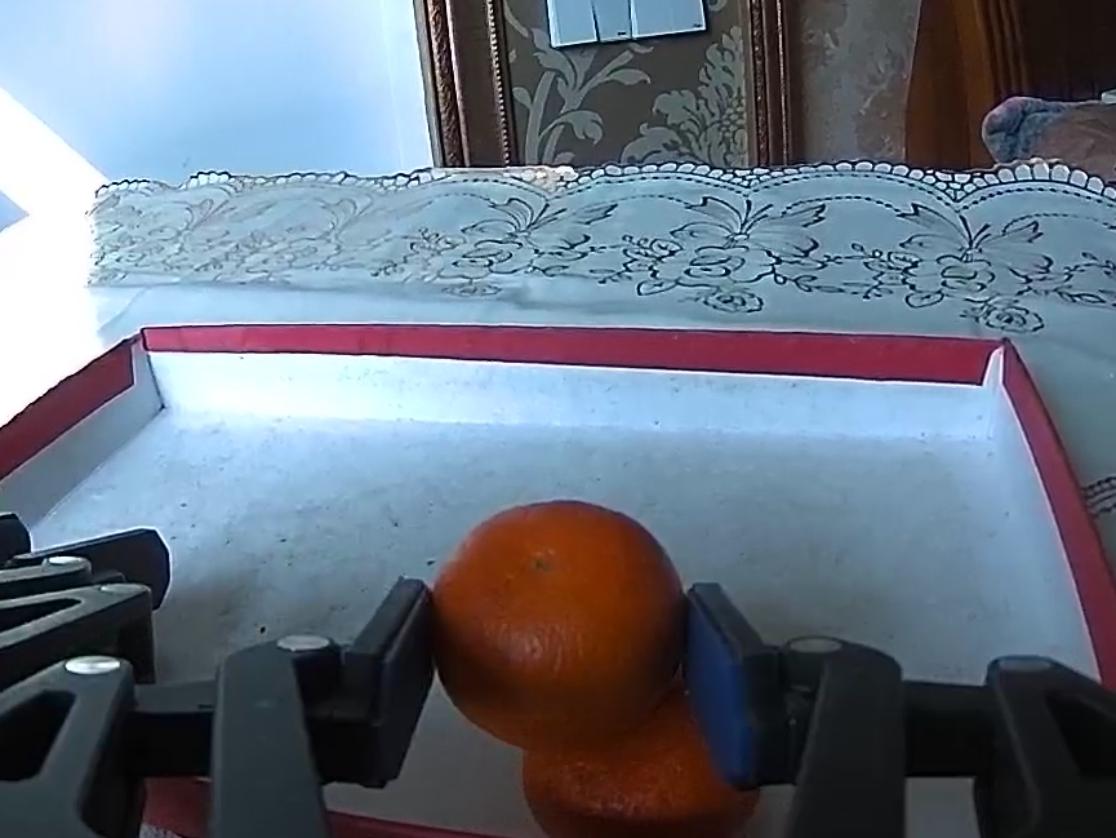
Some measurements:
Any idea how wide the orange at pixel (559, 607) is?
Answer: 3.4 cm
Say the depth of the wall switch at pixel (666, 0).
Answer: 91.8 cm
